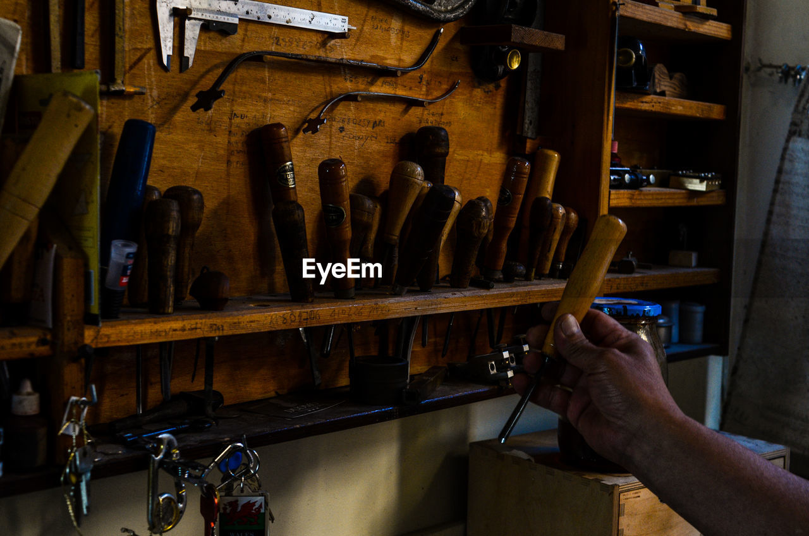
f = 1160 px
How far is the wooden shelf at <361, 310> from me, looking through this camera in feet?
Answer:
As far as I can tell, the wooden shelf at <361, 310> is 4.1 feet from the camera.
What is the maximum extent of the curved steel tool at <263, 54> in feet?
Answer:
The maximum extent of the curved steel tool at <263, 54> is roughly 0.8 feet.
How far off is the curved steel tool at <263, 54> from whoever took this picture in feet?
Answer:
Along the camera's viewing axis, the curved steel tool at <263, 54> is 4.0 feet out.
